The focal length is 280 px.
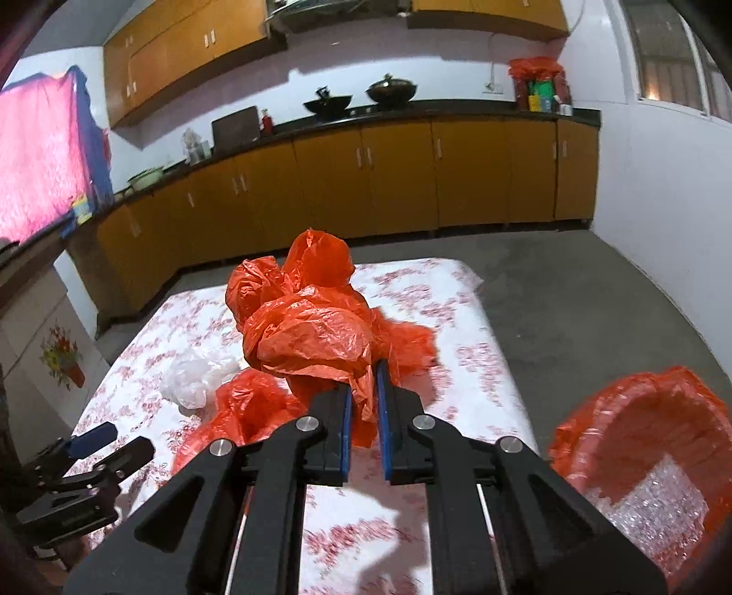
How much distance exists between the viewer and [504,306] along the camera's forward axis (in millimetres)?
1069

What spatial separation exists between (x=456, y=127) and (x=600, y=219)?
46.47 inches

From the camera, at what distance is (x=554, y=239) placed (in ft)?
4.808

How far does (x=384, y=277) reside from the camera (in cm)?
40.4

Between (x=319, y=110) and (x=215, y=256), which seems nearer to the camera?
(x=319, y=110)

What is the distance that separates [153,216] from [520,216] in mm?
2479

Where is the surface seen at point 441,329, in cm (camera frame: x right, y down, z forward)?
(8.2, 3.4, 29.8)

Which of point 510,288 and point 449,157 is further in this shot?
point 449,157

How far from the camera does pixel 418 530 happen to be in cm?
13.7

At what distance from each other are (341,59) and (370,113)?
73.3cm

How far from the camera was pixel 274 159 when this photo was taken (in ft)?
4.655

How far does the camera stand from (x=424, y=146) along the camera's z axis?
1.347m

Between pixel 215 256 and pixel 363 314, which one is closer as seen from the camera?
pixel 363 314

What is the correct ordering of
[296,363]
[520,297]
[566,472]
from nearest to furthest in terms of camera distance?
[296,363] < [566,472] < [520,297]

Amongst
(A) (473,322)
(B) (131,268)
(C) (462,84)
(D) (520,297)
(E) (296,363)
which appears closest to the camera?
(E) (296,363)

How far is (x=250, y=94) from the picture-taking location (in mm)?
1610

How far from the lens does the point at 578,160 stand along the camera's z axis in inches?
48.87

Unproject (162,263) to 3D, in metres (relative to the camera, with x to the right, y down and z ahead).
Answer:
(-1.474, -0.249, 1.649)

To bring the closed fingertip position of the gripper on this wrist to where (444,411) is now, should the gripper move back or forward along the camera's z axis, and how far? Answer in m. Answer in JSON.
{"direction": "forward", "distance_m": 0.086}

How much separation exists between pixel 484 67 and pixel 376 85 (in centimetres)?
91.6

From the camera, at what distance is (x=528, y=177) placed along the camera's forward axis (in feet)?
4.497

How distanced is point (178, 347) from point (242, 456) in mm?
366

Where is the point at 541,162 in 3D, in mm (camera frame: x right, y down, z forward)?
(1053, -810, 1304)

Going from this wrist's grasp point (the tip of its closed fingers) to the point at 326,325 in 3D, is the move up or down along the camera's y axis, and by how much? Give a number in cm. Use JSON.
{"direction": "up", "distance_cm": 2.5}

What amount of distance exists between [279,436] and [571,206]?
204.2cm

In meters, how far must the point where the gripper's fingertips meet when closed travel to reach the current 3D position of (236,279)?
0.087

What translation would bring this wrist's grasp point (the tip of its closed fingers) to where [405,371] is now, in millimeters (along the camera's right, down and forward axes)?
(35, 31, 122)
